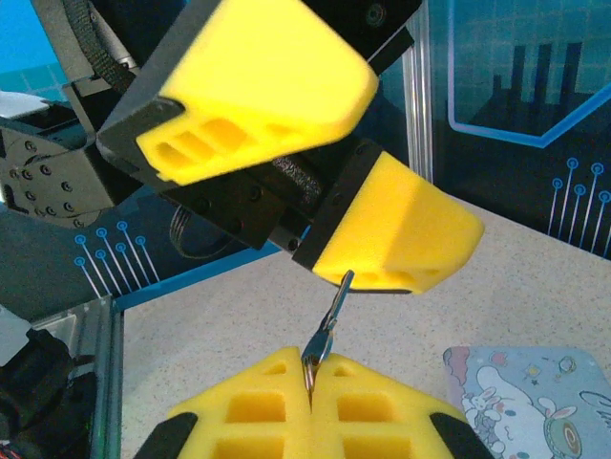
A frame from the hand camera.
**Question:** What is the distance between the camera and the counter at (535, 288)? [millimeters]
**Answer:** 530 mm

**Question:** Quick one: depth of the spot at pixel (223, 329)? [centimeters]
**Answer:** 57.7 cm

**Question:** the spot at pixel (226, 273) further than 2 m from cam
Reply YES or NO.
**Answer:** NO

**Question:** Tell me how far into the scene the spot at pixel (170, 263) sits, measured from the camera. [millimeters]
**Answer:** 755 mm

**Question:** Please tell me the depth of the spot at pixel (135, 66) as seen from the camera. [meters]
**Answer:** 0.179 m

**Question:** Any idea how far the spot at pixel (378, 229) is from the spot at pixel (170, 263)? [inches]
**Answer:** 27.3 in

